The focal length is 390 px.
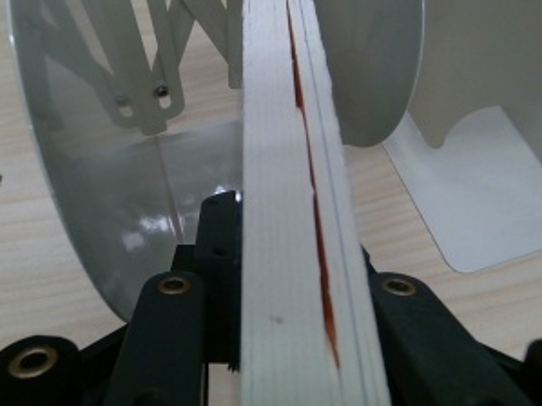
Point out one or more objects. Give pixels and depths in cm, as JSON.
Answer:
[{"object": "thin white book", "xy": [296, 216], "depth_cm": 7.3}]

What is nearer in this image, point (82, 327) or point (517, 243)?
point (82, 327)

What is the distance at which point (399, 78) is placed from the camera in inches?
4.41

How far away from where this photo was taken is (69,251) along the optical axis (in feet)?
0.689

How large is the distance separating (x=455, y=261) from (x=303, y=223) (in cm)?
18.0

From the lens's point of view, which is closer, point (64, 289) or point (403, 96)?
point (403, 96)

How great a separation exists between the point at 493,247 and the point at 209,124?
0.180 meters

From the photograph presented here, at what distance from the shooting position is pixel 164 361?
5.7 centimetres

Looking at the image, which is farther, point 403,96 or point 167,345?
point 403,96

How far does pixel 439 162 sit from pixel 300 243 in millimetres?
206

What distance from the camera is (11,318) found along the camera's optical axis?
0.193m

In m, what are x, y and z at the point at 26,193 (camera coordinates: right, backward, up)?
(-0.147, -0.222, 0.006)

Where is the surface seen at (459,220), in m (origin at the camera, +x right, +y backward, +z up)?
(0.106, -0.235, -0.010)

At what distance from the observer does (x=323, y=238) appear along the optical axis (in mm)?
72

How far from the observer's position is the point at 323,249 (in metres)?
0.071

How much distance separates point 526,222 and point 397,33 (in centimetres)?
17.9

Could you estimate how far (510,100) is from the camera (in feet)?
0.569

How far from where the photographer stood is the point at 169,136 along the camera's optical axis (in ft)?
0.802
